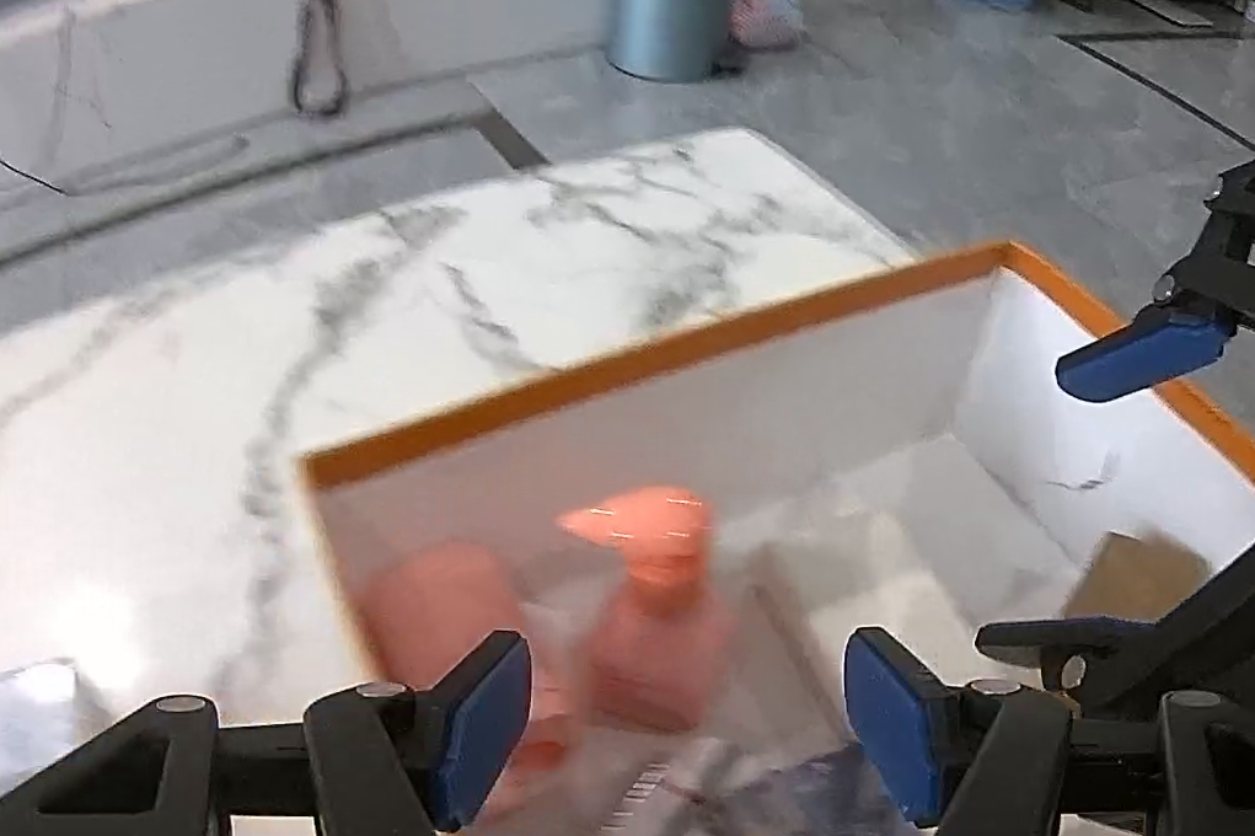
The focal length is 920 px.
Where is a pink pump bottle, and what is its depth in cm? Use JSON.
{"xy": [658, 644], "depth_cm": 28.6}
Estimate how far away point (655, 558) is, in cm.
26.5
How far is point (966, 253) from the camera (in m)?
0.353
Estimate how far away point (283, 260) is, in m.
0.514
